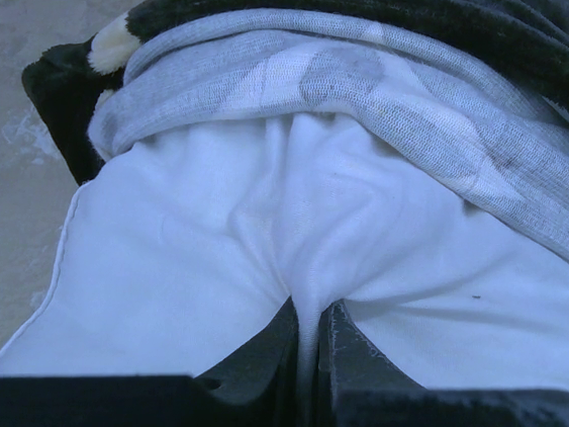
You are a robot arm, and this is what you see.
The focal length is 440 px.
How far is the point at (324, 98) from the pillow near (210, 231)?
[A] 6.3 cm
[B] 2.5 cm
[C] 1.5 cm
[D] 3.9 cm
[A]
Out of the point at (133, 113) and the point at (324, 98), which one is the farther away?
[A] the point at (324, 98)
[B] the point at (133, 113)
[B]
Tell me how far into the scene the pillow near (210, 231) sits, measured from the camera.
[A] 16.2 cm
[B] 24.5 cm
[A]
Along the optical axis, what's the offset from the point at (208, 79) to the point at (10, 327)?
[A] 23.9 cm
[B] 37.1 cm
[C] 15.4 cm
[C]
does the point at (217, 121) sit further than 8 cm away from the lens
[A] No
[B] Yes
[B]
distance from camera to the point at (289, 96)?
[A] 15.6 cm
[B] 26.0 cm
[A]
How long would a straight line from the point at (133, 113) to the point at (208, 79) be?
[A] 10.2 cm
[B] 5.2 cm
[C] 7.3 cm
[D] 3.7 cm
[D]
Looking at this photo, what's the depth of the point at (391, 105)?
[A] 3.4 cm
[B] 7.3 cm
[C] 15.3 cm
[C]
